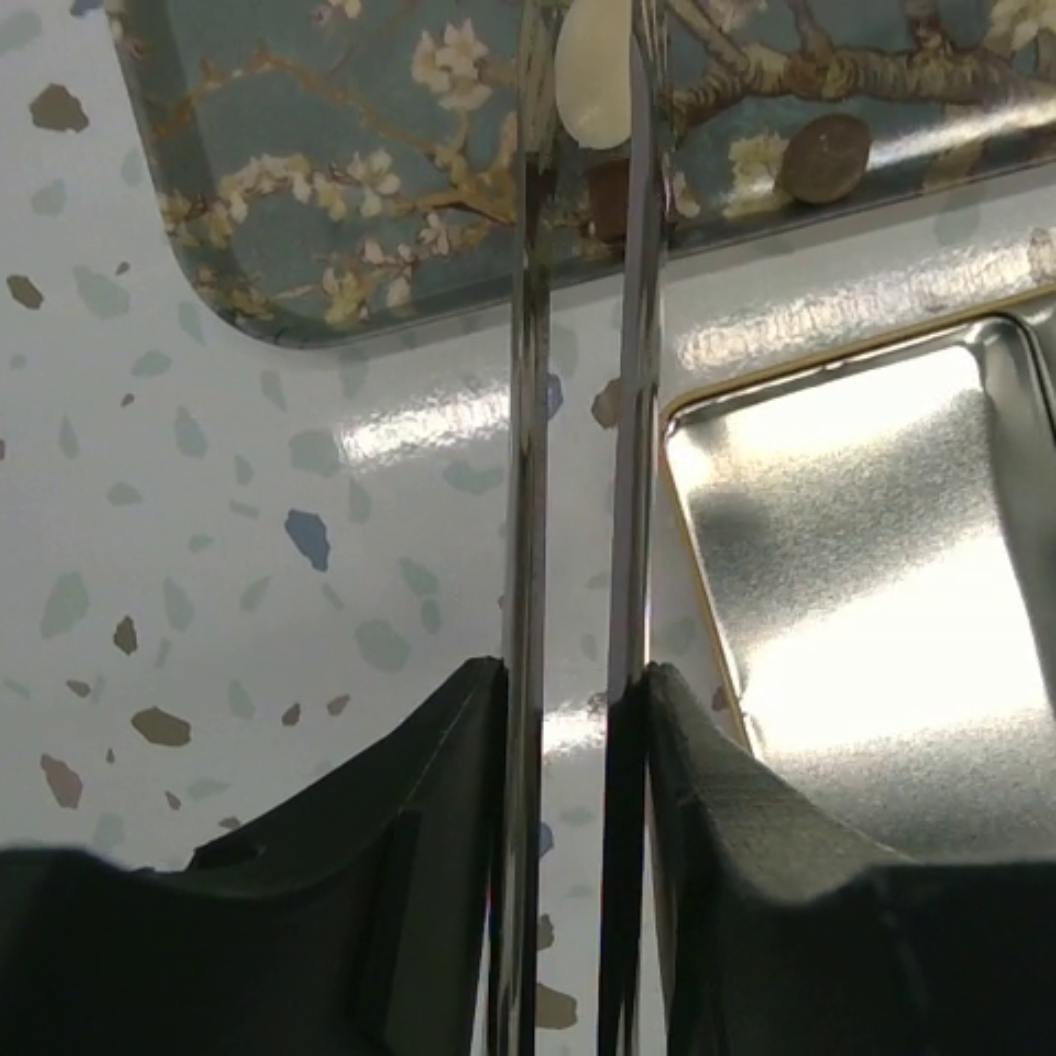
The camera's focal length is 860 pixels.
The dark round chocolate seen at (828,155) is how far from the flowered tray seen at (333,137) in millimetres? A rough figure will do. 149
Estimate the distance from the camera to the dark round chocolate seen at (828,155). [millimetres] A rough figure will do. 235
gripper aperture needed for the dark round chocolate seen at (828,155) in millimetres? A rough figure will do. 23
